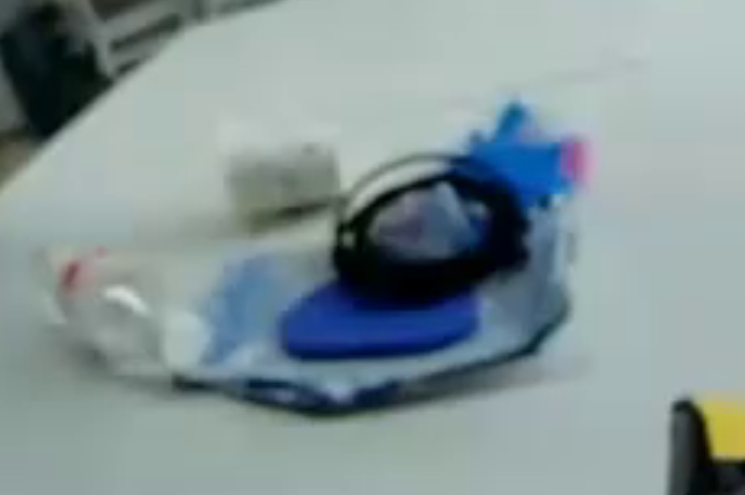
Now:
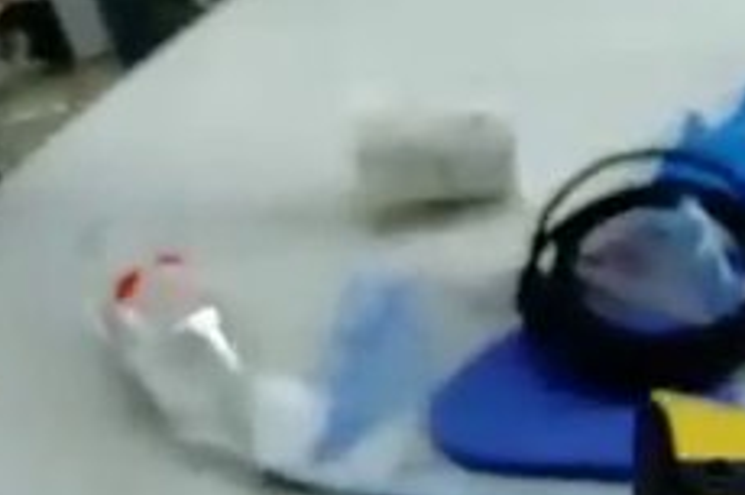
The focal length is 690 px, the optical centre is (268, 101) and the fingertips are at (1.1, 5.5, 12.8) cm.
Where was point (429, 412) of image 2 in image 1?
[278, 327]
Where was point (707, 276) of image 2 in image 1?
[454, 230]
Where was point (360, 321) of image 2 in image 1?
[231, 284]
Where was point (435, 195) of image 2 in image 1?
[286, 204]
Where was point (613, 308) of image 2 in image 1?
[394, 257]
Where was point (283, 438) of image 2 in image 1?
[184, 349]
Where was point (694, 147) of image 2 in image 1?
[468, 153]
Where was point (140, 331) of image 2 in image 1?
[85, 305]
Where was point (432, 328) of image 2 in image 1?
[279, 282]
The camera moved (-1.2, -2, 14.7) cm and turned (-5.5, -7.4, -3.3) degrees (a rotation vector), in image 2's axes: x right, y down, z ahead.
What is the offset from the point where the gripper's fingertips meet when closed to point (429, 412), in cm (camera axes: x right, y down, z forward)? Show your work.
In image 1: (278, 327)
Lens distortion: too large to triangulate
Depth ~ 22.5 cm
Right of the camera ~ 5.8 cm
Down from the camera ~ 11.2 cm
From the fingertips = (right, down, depth) - fingertips = (5.8, 11.2, 22.5) - (1.1, 5.5, 12.8) = (4.7, 5.7, 9.7) cm
Between the fingers? no
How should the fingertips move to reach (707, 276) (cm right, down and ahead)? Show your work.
In image 1: (454, 230)
Lens distortion: too large to triangulate
Depth ~ 20.0 cm
Right of the camera ~ 15.4 cm
Down from the camera ~ 6.1 cm
From the fingertips = (right, down, depth) - fingertips = (15.4, 6.1, 20.0) - (1.1, 5.5, 12.8) = (14.3, 0.6, 7.2) cm
Between the fingers? no
